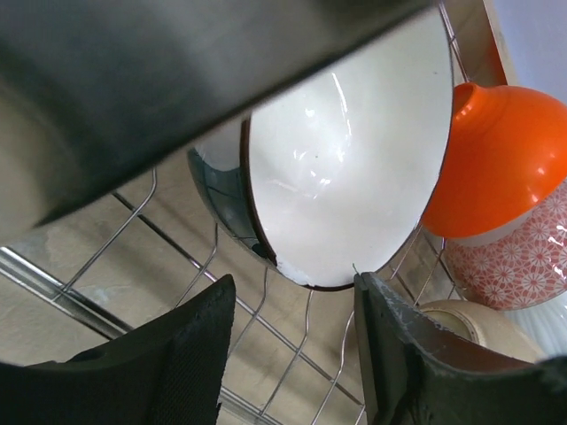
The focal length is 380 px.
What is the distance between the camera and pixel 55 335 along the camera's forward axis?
17.9 centimetres

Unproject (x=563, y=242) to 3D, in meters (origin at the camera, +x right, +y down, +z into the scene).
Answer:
(0.173, 0.018, 0.217)

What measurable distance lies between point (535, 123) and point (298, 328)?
19.3 centimetres

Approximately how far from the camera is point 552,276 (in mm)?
220

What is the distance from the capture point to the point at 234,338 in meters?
0.234

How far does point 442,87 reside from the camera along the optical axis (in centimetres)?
14.9

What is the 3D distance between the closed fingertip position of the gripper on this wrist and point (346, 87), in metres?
0.082

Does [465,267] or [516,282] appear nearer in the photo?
[516,282]

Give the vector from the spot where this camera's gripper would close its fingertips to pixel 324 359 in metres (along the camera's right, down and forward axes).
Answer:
(0.024, 0.083, 0.133)

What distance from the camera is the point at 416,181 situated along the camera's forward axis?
0.534 ft

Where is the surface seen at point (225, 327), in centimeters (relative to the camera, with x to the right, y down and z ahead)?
(-1.9, 3.8, 12.8)

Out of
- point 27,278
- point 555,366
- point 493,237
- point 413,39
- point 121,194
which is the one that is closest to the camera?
point 555,366

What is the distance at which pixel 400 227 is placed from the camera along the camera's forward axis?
163 mm

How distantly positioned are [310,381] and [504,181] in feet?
0.619

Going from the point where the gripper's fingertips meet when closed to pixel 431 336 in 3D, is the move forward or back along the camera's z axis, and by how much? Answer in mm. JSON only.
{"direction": "back", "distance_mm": 64}

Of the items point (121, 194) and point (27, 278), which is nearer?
point (27, 278)

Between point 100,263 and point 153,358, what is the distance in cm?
12.6

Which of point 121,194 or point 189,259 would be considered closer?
point 121,194

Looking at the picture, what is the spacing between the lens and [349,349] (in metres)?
0.296

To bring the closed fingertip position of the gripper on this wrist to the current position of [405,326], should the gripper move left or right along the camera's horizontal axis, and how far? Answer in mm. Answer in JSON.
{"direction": "right", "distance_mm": 23}

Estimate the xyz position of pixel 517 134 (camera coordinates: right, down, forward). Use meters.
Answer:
(0.124, -0.042, 0.190)

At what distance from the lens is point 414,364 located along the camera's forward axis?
6.8cm

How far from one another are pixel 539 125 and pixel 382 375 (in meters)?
0.169

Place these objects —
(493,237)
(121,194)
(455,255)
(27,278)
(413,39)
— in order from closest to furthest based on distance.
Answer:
(413,39) → (27,278) → (121,194) → (493,237) → (455,255)

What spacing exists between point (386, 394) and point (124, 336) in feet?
0.218

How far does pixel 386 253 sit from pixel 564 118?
13.5 cm

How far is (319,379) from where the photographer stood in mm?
279
